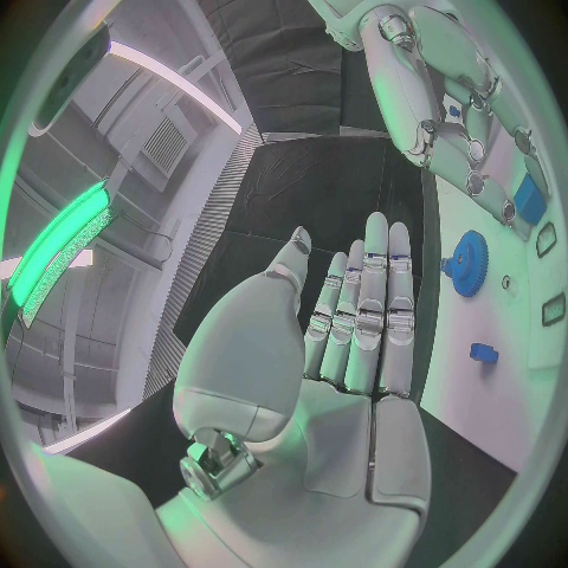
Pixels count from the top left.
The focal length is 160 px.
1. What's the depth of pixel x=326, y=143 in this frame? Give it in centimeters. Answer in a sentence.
Pixel x=326, y=143 lies at roughly 97.9 cm from the camera.
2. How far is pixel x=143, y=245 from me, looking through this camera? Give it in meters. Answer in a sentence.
Looking through the camera, pixel x=143, y=245 is about 1.786 m away.
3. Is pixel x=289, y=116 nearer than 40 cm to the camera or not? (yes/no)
no
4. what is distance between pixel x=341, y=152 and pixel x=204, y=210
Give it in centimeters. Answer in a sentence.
Pixel x=341, y=152 and pixel x=204, y=210 are 133.5 cm apart.
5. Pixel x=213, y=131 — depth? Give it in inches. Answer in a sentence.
The range from the camera to pixel x=213, y=131 is 76.6 in.
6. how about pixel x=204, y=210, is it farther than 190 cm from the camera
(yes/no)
no
